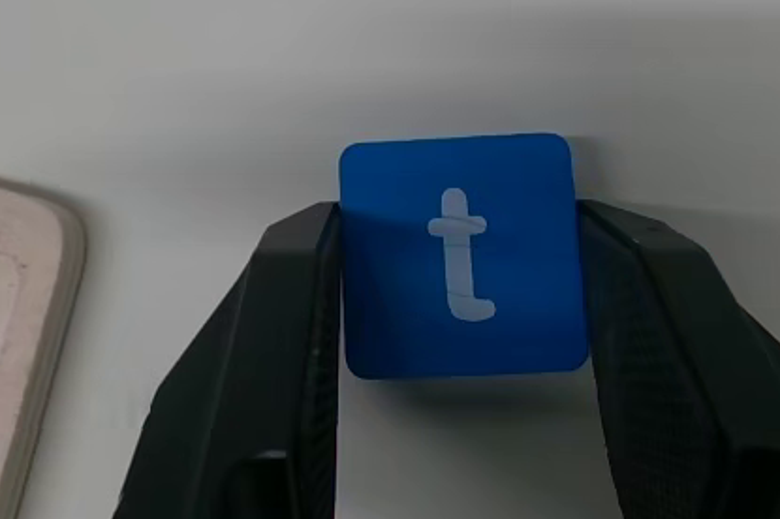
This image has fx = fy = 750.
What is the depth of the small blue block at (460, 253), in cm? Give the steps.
Physical size ≈ 3.0 cm
Endpoints: (454, 140), (468, 374)
Size in pixels = √((468 − 454)² + (374 − 140)²) = 234 px
Distance = focal length × physical size ÷ size in pixels = 750 × 3.0 ÷ 234 = 9.6 cm
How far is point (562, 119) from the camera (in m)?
0.116
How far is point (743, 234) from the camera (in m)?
0.111
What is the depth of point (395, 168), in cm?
9.7
